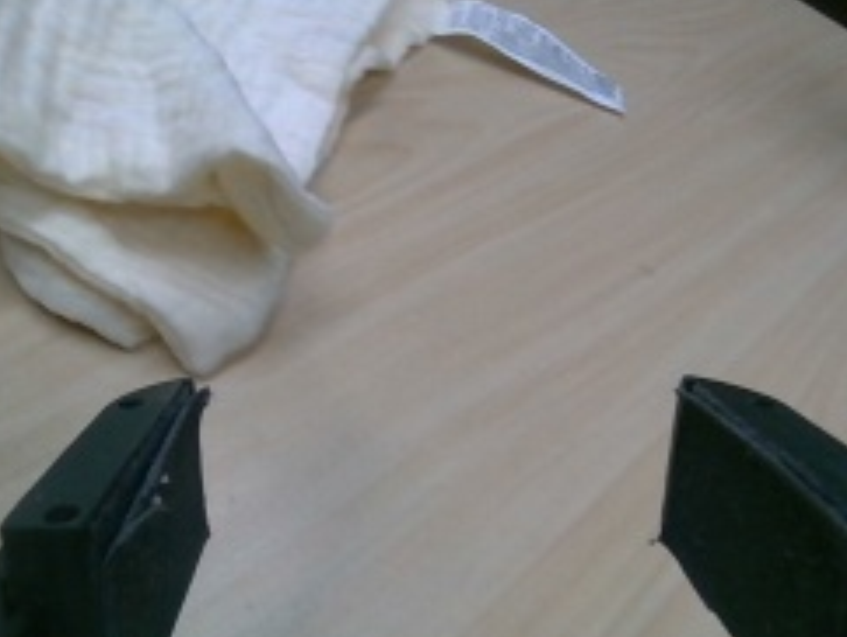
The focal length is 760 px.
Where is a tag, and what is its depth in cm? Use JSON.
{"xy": [481, 22], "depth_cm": 33.2}
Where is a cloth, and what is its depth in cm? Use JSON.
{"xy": [117, 103], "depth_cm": 18.8}
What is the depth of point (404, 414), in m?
0.196
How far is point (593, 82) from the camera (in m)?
0.346
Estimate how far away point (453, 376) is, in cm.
20.9
